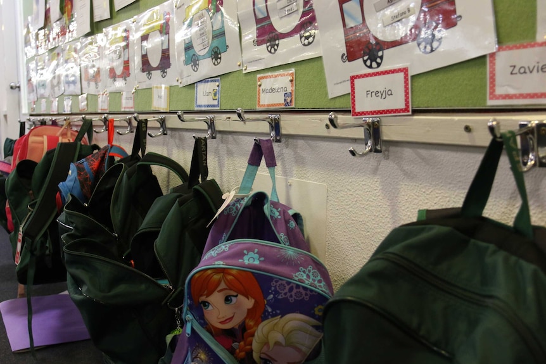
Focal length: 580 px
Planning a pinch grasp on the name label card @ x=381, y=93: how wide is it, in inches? 3.8 inches
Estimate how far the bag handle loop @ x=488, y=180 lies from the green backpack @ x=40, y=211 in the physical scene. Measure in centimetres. 104.0 centimetres
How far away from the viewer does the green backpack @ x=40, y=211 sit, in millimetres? 1377 millimetres
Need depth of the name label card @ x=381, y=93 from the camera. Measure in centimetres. 91.9 centimetres
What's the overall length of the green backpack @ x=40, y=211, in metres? 0.456 metres
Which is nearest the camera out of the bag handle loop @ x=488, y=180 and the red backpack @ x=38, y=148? the bag handle loop
